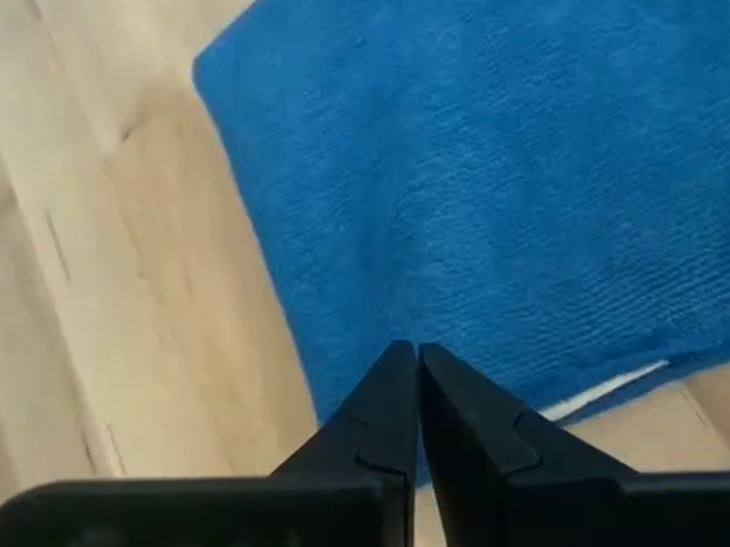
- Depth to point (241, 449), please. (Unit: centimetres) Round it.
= 16
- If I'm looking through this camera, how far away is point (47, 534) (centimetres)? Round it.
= 4
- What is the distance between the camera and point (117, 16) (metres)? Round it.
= 0.21
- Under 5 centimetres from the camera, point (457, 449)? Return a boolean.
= false
